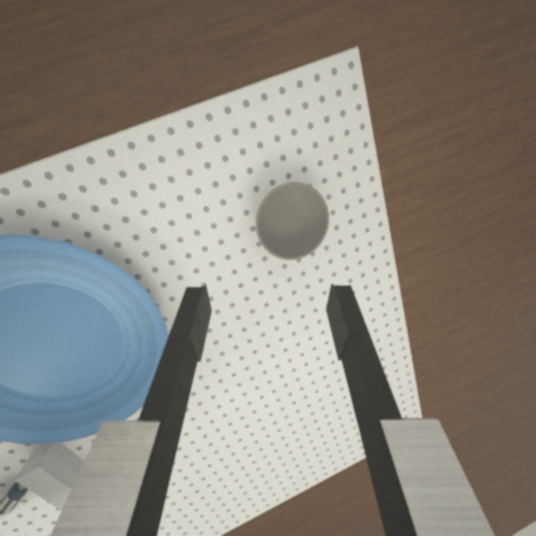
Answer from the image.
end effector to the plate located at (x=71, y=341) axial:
0.08 m
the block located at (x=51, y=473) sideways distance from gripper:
Left by 0.27 m
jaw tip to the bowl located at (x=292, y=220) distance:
0.19 m
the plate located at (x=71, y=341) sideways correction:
Left by 0.23 m
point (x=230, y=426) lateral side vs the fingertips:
Left
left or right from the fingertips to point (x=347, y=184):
Right
